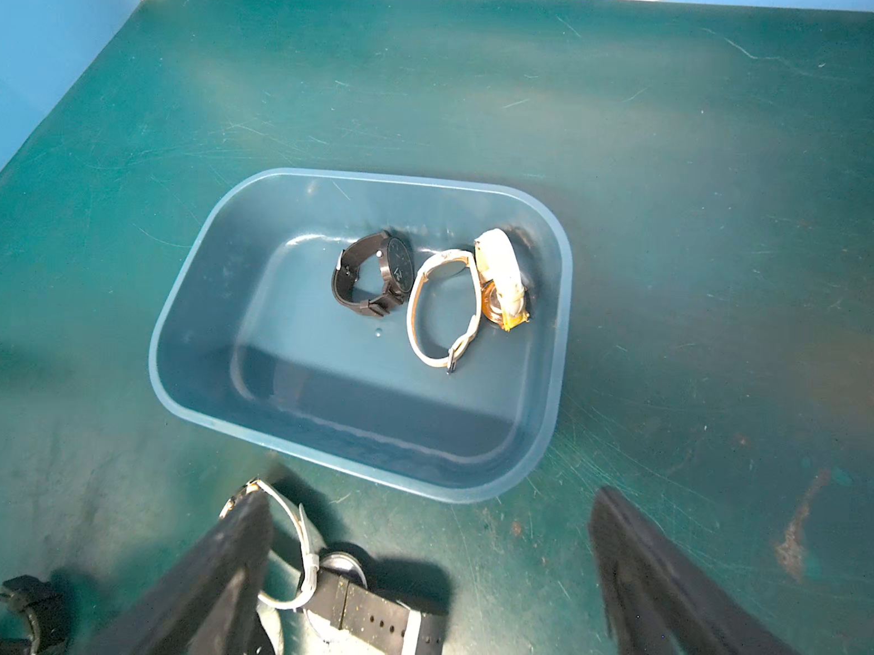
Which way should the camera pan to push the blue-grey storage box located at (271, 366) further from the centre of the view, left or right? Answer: Right.
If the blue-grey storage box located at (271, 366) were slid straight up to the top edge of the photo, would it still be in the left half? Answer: Yes.
